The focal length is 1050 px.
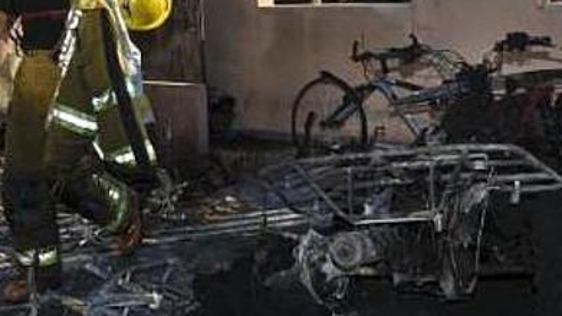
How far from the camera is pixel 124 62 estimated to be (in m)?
5.33

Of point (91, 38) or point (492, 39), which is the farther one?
point (492, 39)

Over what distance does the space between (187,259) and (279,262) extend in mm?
847

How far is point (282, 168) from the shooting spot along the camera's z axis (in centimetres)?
496

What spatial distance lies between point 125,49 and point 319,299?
1615 mm

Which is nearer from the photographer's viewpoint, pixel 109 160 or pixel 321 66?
pixel 109 160

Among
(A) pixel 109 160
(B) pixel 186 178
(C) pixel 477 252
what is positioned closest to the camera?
(C) pixel 477 252

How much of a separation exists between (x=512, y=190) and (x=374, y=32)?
5.81 meters

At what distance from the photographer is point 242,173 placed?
897cm

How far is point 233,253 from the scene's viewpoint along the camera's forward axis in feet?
20.6

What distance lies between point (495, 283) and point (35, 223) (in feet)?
7.64

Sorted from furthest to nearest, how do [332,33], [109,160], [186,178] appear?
[332,33]
[186,178]
[109,160]

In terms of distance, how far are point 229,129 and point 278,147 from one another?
934mm

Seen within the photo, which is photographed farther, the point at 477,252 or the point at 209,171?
the point at 209,171

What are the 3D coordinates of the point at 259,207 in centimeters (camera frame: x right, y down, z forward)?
(-16, 36, 753)

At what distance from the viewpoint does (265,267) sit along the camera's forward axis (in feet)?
17.9

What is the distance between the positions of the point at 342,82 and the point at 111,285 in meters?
4.90

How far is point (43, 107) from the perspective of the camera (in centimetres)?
528

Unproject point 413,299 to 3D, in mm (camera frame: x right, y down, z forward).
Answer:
(641, 690, 5150)

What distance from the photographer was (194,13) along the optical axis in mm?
11193

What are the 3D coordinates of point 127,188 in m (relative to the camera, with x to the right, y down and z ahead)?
(-0.86, 0.17, 5.86)

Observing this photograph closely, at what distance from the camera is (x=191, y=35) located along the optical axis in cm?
1122

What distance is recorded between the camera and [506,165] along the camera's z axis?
4.54 m
